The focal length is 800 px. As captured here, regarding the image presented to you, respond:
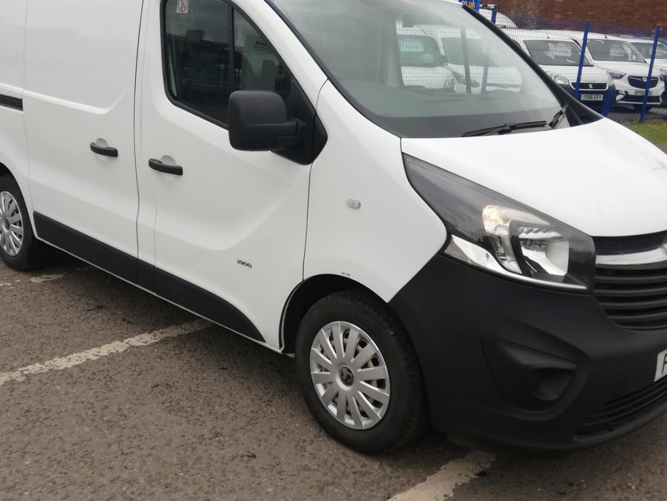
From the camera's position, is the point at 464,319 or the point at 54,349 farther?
the point at 54,349

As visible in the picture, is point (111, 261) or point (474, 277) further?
point (111, 261)

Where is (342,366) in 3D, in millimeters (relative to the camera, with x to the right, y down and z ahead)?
(34, 468, 3219)

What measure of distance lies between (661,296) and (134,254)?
2537mm

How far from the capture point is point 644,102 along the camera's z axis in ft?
50.0

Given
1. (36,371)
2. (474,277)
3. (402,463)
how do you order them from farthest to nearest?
(36,371)
(402,463)
(474,277)

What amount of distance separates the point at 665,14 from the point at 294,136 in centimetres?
2649

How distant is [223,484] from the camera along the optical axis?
3044mm

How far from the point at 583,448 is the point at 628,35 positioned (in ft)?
55.0

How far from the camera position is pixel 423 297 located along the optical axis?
2.84 meters

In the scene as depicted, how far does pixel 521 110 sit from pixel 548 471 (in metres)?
1.57

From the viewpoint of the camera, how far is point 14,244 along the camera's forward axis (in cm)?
527

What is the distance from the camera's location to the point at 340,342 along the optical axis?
3.19m

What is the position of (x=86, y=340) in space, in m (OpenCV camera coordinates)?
(-1.34, 0.49, 4.28)

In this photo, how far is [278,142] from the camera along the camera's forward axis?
10.2ft

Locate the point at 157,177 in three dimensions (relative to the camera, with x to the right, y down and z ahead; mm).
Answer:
(-862, -357, 3866)

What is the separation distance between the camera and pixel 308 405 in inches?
136

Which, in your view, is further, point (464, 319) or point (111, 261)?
point (111, 261)

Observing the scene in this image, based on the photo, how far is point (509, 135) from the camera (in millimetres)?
3294

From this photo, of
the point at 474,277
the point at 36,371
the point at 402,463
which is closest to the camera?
the point at 474,277

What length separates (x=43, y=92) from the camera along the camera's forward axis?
458cm

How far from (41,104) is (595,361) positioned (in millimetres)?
3427

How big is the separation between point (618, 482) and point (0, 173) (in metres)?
4.19
